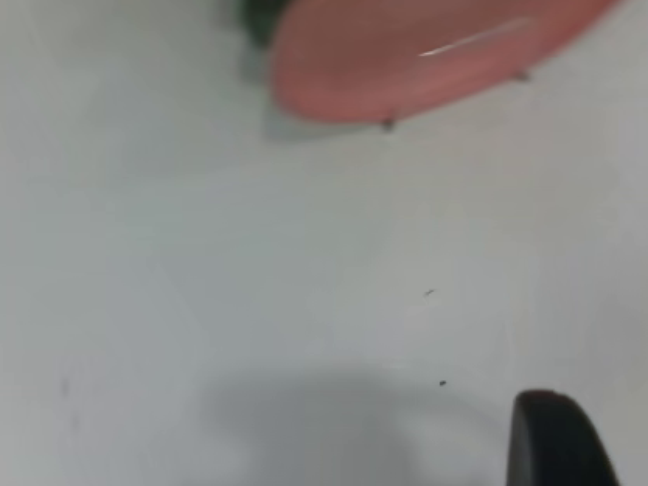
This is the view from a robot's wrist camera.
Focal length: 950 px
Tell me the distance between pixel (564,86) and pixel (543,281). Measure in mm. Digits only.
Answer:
115
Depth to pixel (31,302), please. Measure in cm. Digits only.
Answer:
54.4
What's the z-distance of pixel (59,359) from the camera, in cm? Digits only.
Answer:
53.9
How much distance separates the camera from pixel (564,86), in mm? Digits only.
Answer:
551
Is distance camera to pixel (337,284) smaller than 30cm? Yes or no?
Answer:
No
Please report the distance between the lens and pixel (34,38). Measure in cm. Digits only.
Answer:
56.6
